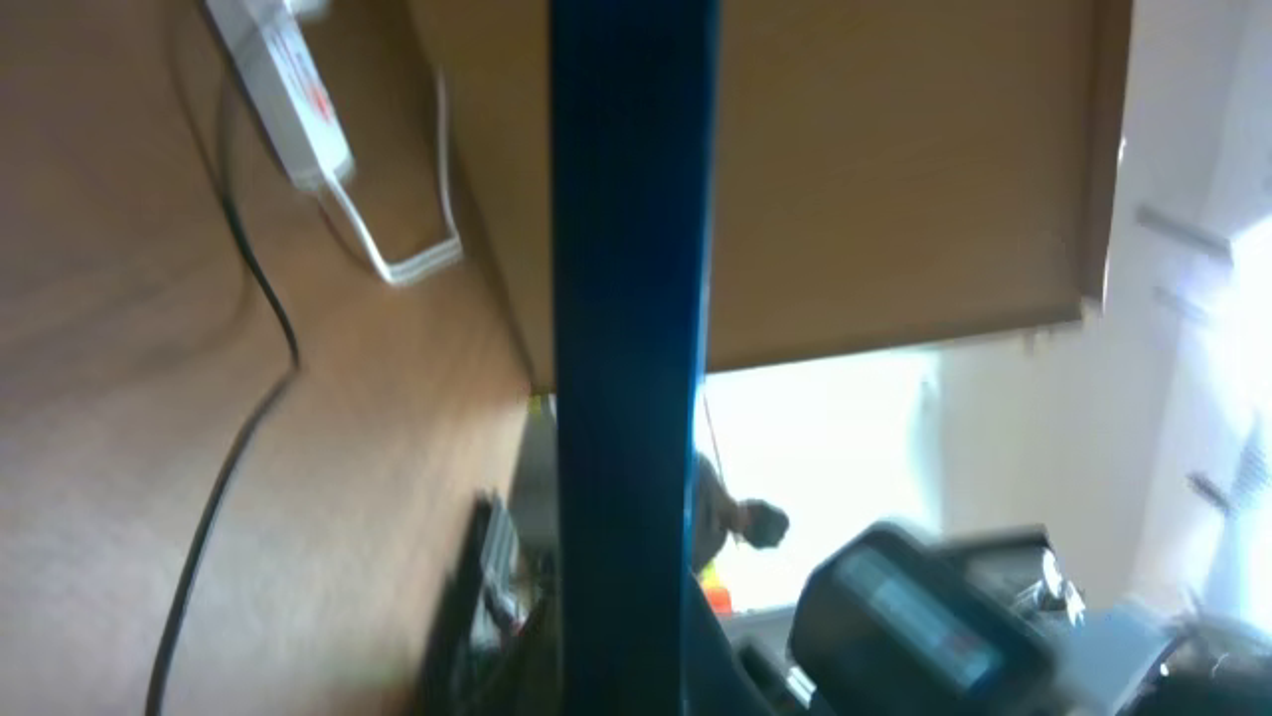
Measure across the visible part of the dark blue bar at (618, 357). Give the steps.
Physical size ≈ 1.3 cm
Opposite edges: (557, 357), (702, 357)
Size in pixels = 702 − 557 = 145 px
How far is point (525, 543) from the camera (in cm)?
69.6
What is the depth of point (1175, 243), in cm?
235.9
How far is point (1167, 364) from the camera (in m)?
2.64
